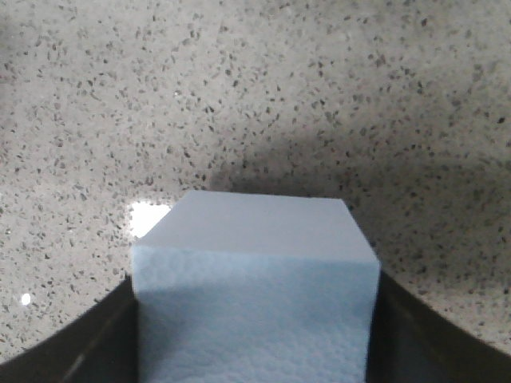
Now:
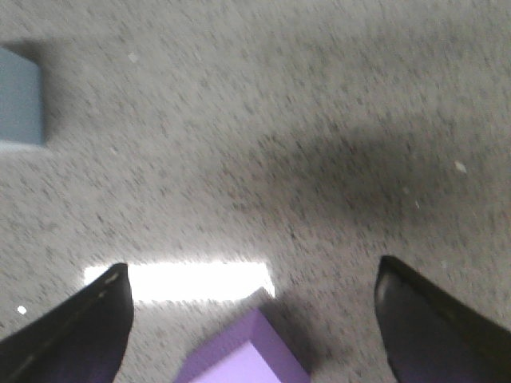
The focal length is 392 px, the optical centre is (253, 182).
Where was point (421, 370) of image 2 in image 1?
on the gripper
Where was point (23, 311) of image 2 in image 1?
out of view
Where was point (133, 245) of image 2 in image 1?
out of view
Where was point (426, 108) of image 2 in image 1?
out of view
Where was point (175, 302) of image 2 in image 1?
out of view
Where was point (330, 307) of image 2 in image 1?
out of view
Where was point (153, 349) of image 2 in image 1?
out of view
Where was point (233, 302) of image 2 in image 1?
out of view
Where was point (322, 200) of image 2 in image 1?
out of view
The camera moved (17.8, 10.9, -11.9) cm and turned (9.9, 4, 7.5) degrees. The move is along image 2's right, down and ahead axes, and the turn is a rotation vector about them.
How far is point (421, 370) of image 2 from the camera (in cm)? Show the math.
Match in image 1: it moves with the camera, so can't triangulate
Depth: about 9.1 cm
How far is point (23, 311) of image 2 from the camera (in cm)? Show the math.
Match in image 1: out of view, so can't triangulate
Depth: about 27.4 cm
